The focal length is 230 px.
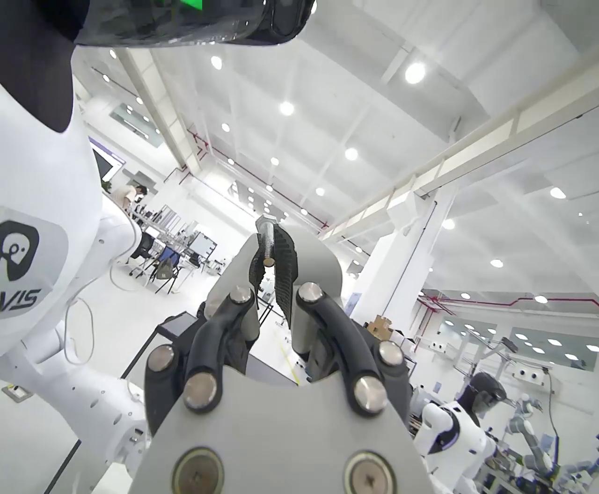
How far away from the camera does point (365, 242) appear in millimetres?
7158

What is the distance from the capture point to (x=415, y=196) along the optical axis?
4.930m

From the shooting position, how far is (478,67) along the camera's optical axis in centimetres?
323.3

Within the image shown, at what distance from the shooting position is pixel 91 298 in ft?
8.929

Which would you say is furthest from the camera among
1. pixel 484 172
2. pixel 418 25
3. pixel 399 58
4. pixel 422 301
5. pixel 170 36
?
pixel 422 301

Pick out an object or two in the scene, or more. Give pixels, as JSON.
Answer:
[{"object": "bolt", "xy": [266, 234]}]

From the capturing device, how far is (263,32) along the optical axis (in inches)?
8.36

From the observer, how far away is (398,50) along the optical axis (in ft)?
11.733

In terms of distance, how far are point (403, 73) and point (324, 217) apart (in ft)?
16.595

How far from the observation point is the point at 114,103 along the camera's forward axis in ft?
18.744

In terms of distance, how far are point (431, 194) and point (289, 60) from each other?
160.46 inches

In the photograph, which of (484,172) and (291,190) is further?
(291,190)

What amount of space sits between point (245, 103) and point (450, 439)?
21.912 feet

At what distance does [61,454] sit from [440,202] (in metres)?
6.083

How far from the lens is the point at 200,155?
7355mm

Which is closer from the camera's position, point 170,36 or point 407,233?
point 170,36

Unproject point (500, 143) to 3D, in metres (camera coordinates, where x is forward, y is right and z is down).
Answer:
(3.391, 3.508, -1.592)

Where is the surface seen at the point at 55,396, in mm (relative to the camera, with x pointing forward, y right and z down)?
(354, -395, 267)
